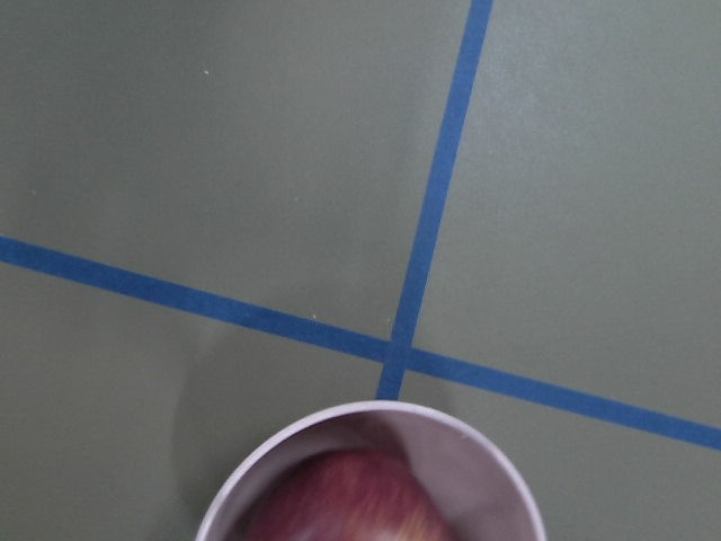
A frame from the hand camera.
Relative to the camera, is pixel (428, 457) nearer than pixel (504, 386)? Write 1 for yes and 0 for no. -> 1
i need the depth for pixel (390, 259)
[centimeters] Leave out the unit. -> 23.7
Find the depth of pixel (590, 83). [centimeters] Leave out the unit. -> 25.2
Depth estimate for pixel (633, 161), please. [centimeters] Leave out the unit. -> 25.4
